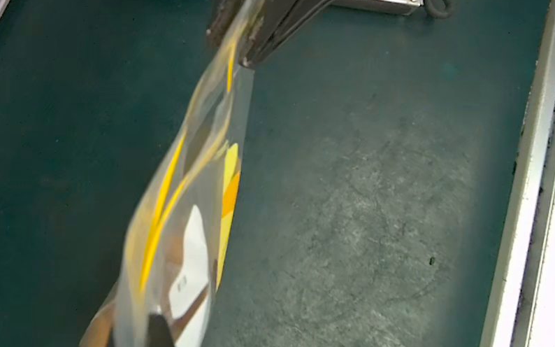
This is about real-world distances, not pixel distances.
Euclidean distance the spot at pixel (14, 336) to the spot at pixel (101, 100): 14.7 cm
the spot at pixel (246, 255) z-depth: 31.4 cm
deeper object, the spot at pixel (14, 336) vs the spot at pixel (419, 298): The spot at pixel (419, 298)
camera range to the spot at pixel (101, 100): 30.4 cm
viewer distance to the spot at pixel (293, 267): 32.1 cm
